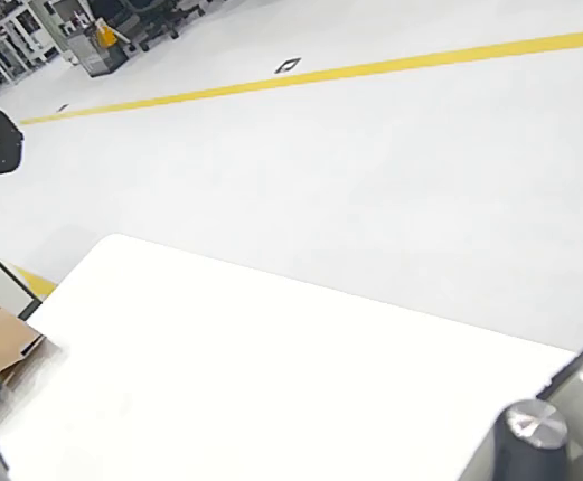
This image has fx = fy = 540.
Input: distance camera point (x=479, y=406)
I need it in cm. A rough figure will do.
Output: Approximately 36 cm.
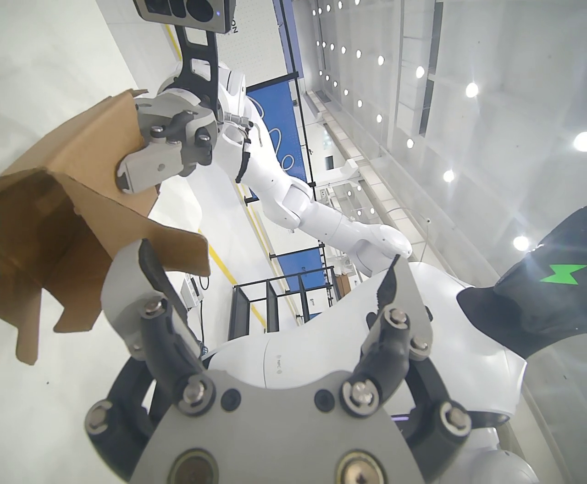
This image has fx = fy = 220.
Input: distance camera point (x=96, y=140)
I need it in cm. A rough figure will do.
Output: Approximately 10 cm.
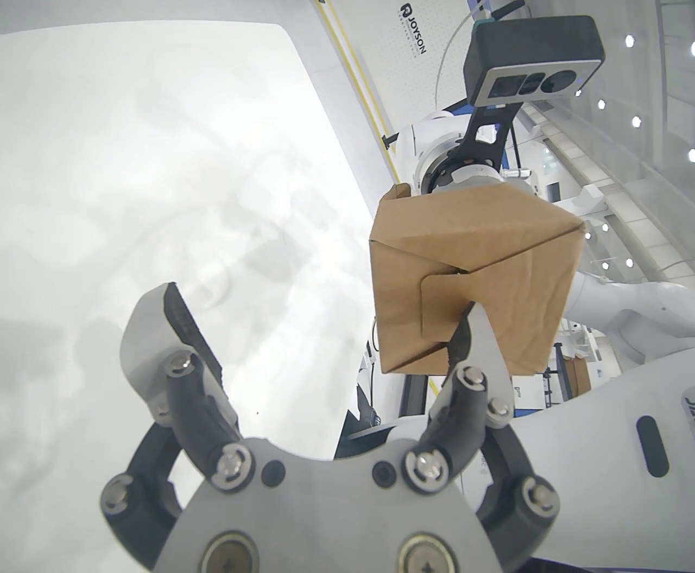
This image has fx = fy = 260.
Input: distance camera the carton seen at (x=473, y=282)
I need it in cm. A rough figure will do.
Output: Approximately 11 cm.
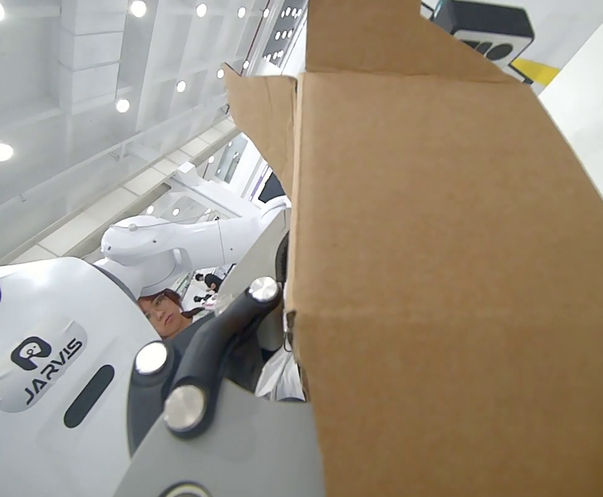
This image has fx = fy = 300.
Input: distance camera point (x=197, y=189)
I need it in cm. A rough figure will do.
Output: Approximately 551 cm.
